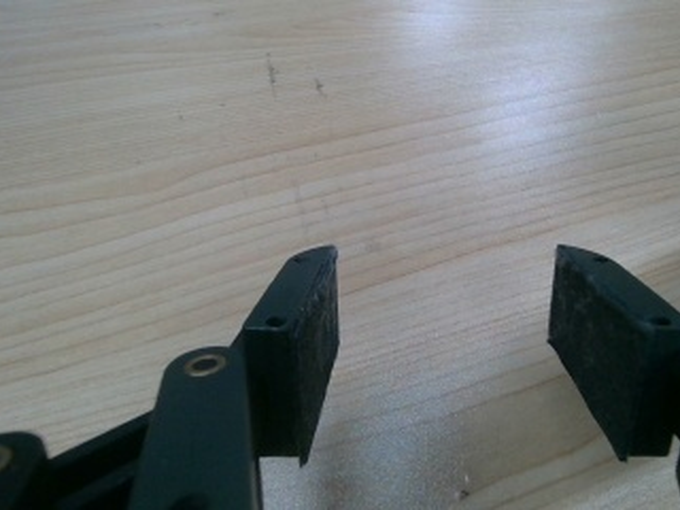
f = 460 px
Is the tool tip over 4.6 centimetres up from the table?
No.
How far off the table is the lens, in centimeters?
Around 12.4 centimetres.
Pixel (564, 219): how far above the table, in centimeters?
Around 0.0 centimetres.
